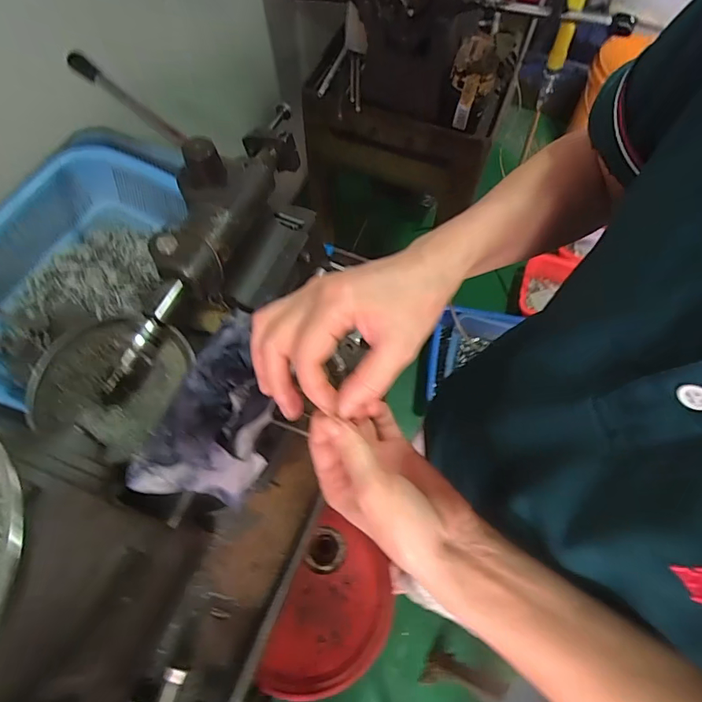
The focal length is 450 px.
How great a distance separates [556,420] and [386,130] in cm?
75.2

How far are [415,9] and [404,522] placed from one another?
695 millimetres

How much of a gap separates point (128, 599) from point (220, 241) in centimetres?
33.1

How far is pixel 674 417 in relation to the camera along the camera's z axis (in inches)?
6.79

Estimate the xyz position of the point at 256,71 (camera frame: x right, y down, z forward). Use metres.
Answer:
(-0.229, -0.682, 1.085)

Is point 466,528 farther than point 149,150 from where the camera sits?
No

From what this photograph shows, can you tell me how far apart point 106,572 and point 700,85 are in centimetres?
49.0

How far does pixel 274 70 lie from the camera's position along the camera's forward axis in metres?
1.137

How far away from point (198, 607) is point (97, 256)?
1.575 feet

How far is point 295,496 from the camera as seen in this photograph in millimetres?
551

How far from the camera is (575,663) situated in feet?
0.753

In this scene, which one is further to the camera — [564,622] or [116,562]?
[116,562]

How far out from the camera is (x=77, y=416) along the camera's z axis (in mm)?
406

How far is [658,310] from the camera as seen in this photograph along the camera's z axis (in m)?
0.176

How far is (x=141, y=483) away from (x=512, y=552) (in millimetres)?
272

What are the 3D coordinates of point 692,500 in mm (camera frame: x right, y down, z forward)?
(128, 56, 167)

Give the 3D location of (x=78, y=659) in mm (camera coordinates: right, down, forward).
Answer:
(-216, 244, 353)

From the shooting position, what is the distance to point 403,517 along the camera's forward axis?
24.1 cm

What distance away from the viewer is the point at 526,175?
1.040 ft

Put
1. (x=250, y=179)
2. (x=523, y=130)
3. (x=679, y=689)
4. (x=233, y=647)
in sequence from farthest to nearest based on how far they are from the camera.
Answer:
(x=523, y=130) > (x=233, y=647) > (x=250, y=179) > (x=679, y=689)

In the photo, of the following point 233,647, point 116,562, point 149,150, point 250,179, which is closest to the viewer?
point 116,562

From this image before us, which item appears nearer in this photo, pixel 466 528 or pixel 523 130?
pixel 466 528

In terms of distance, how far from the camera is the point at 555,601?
243 mm
